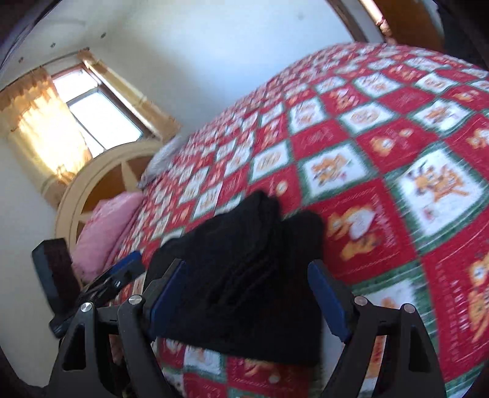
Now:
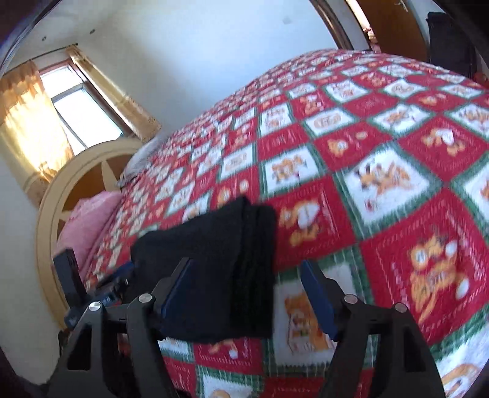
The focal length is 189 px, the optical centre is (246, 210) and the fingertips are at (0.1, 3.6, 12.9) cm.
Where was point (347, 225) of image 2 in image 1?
[405, 236]
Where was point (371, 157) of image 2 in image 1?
[422, 158]
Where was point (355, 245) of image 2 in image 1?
[416, 259]
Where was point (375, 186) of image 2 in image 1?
[431, 191]
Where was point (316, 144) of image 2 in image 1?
[357, 142]
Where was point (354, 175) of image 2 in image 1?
[407, 178]
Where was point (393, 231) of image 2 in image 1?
[454, 244]
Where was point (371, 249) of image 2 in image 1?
[432, 265]
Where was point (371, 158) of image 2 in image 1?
[422, 159]
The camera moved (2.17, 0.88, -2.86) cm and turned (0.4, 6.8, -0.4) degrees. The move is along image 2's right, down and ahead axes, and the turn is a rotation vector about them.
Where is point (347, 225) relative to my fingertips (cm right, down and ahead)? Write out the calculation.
Match in image 1: (405, 236)
Lens distortion: too large to triangulate
Depth ≈ 14.7 cm
Right of the camera ≈ 8.8 cm
Down from the camera ≈ 1.3 cm
Offset = (right, down, depth) − fingertips = (8.8, 1.3, 14.7) − (0.1, 3.6, 12.9) = (8.7, -2.3, 1.8) cm
Would closing now pinch that exact spot? no
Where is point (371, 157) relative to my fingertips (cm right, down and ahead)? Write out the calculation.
Match in image 1: (422, 158)
Lens distortion: too large to triangulate
Depth ≈ 17.1 cm
Right of the camera ≈ 13.9 cm
Down from the camera ≈ -5.9 cm
Offset = (right, down, depth) − fingertips = (13.9, -5.9, 17.1) − (0.1, 3.6, 12.9) = (13.8, -9.5, 4.2) cm
Would closing now pinch that exact spot? no
